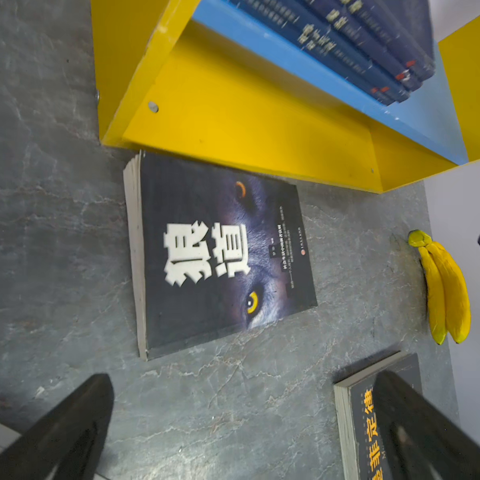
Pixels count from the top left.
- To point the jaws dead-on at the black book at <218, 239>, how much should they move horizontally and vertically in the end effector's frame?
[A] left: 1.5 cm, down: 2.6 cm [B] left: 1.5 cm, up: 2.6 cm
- [A]
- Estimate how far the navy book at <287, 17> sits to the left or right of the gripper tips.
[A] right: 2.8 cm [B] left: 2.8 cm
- [A]
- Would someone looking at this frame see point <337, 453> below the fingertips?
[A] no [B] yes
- [B]
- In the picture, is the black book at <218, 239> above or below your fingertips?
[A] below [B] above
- [B]
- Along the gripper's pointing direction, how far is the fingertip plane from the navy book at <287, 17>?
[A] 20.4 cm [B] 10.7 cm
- [B]
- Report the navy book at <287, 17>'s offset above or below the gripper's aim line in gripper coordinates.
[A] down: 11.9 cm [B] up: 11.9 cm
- [B]
